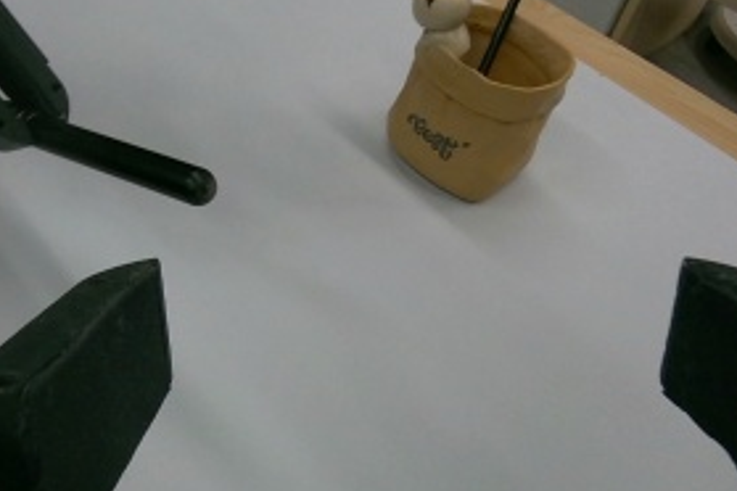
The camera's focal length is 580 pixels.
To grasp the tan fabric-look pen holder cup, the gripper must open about 74 millimeters.
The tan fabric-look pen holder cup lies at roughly 274 millimeters from the camera.
